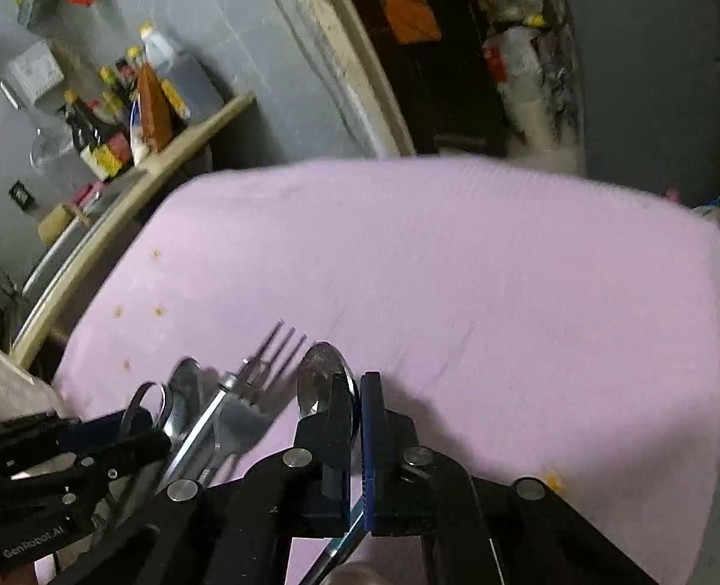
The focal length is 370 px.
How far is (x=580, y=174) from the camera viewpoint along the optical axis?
3.755 ft

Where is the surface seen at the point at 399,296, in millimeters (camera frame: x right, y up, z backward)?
(17, -2, -163)

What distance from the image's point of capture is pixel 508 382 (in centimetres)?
12.1

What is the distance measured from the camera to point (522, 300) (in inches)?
5.39

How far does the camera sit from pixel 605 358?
0.11 m

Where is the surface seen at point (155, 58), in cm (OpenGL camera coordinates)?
(-38.9, 45.0, -51.6)

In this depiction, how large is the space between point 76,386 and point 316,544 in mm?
263

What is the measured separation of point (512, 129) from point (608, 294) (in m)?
1.44

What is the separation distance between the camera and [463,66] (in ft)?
3.50

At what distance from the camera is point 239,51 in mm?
544

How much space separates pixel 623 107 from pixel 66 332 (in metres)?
1.16

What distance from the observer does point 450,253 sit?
0.16 m

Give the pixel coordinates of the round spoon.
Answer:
(316, 372)

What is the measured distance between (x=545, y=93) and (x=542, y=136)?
0.614 feet

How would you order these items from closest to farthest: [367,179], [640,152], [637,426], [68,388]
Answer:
[637,426], [367,179], [68,388], [640,152]

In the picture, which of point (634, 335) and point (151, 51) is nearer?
point (634, 335)

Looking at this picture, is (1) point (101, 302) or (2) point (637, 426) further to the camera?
(1) point (101, 302)

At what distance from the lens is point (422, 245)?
0.17 meters
